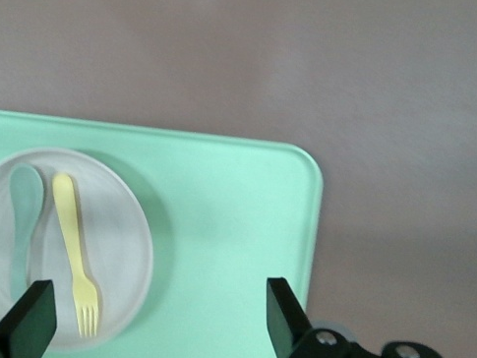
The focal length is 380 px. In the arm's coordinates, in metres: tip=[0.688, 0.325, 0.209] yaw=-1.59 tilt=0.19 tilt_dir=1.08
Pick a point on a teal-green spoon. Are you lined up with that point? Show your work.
Teal-green spoon: at (25, 179)
Going straight down, the gripper lands at: (208, 204)
Offset right in the picture ≈ -0.182 m
Offset up in the picture ≈ 0.024 m
Picture right, in the arm's axes = (cos(yaw), sin(yaw)) = (cos(-1.59), sin(-1.59)) = (-0.019, -1.000)
Picture up, in the arm's axes = (-sin(yaw), cos(yaw)) = (1.000, -0.019)
Move = offset right × picture right + offset up × picture up = -0.182 × (-0.019, -1.000) + 0.024 × (1.000, -0.019) = (0.027, 0.182) m
Goal = tip + move = (0.688, 0.325) + (0.027, 0.182) = (0.715, 0.507) m
Length of the move = √(0.027² + 0.182²) = 0.184 m
Lined up (within 0.02 m)? 0.184 ≥ 0.02, so no
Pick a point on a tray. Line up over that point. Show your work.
Tray: at (230, 204)
Going straight down, the gripper lands at: (208, 204)
Offset right in the picture ≈ 0.021 m
Offset up in the picture ≈ 0.000 m
Picture right, in the arm's axes = (cos(yaw), sin(yaw)) = (cos(-1.59), sin(-1.59)) = (-0.019, -1.000)
Picture up, in the arm's axes = (-sin(yaw), cos(yaw)) = (1.000, -0.019)
Move = offset right × picture right + offset up × picture up = 0.021 × (-0.019, -1.000) + 0.000 × (1.000, -0.019) = (0.000, -0.021) m
Goal = tip + move = (0.688, 0.325) + (0.000, -0.021) = (0.688, 0.304) m
Length of the move = √(0.000² + (-0.021)²) = 0.021 m
Lined up before moving (within 0.02 m)? 0.021 ≥ 0.02, so no
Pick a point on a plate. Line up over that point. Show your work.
Plate: at (117, 236)
Going straight down, the gripper lands at: (208, 204)
Offset right in the picture ≈ -0.089 m
Offset up in the picture ≈ -0.034 m
Picture right, in the arm's axes = (cos(yaw), sin(yaw)) = (cos(-1.59), sin(-1.59)) = (-0.019, -1.000)
Picture up, in the arm's axes = (-sin(yaw), cos(yaw)) = (1.000, -0.019)
Move = offset right × picture right + offset up × picture up = -0.089 × (-0.019, -1.000) + (-0.034) × (1.000, -0.019) = (-0.032, 0.090) m
Goal = tip + move = (0.688, 0.325) + (-0.032, 0.090) = (0.656, 0.415) m
Length of the move = √((-0.032)² + 0.090²) = 0.096 m
Lined up before moving (within 0.02 m)? 0.096 ≥ 0.02, so no
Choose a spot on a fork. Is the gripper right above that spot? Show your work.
Fork: at (64, 192)
Going straight down, the gripper lands at: (208, 204)
Offset right in the picture ≈ -0.142 m
Offset up in the picture ≈ 0.010 m
Picture right, in the arm's axes = (cos(yaw), sin(yaw)) = (cos(-1.59), sin(-1.59)) = (-0.019, -1.000)
Picture up, in the arm's axes = (-sin(yaw), cos(yaw)) = (1.000, -0.019)
Move = offset right × picture right + offset up × picture up = -0.142 × (-0.019, -1.000) + 0.010 × (1.000, -0.019) = (0.013, 0.142) m
Goal = tip + move = (0.688, 0.325) + (0.013, 0.142) = (0.701, 0.467) m
Length of the move = √(0.013² + 0.142²) = 0.143 m
Lined up (within 0.02 m)? 0.143 ≥ 0.02, so no
